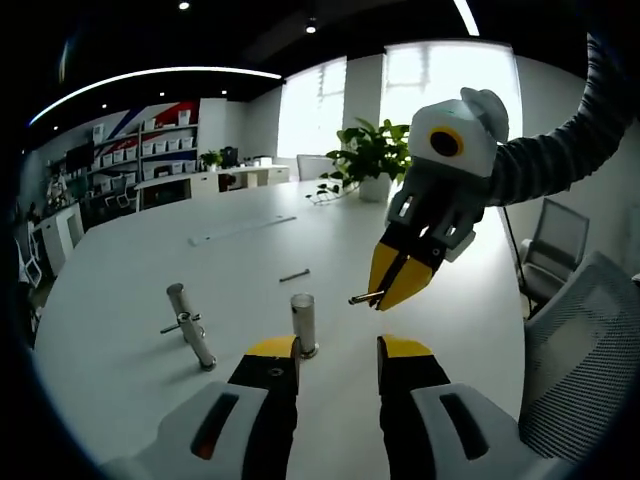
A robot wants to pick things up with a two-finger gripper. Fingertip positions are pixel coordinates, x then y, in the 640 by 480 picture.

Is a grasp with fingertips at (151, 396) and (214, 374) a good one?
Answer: No

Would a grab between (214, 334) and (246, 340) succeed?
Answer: No

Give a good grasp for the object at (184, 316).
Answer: [[169, 343], [230, 339]]

